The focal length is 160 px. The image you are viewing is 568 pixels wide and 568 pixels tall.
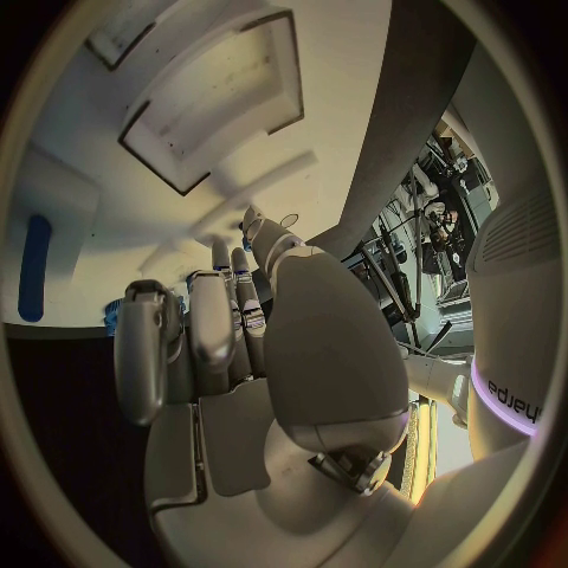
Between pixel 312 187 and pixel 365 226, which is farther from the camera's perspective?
pixel 365 226

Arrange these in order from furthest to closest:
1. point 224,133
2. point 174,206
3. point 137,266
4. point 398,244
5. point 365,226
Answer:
point 398,244 > point 365,226 > point 137,266 > point 174,206 > point 224,133

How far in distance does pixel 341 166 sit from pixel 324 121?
0.05m

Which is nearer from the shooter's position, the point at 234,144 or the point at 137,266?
the point at 234,144

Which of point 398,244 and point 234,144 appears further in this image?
point 398,244

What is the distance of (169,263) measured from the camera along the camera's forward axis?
127 mm

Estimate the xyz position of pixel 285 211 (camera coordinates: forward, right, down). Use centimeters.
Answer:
(14.8, 0.6, -5.6)

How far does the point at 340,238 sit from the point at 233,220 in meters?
0.28

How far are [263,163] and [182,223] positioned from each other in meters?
0.07

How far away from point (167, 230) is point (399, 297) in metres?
0.78

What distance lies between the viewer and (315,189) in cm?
13.9

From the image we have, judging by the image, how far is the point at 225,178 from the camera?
9.4cm

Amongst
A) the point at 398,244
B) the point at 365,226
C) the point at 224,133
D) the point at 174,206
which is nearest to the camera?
the point at 224,133

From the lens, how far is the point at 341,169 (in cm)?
13.2

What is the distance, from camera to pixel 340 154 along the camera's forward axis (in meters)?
0.11

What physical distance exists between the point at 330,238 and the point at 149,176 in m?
0.31

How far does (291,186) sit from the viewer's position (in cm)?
12.0

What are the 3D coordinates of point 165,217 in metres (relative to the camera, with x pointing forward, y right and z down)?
(0.093, -0.082, -0.038)

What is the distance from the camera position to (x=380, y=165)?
15.1 cm

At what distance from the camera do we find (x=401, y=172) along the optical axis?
17.7 cm

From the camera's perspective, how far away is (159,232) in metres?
0.10

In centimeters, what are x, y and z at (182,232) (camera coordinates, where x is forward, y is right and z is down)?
(11.6, -8.1, -3.4)

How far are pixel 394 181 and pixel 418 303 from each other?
0.53m
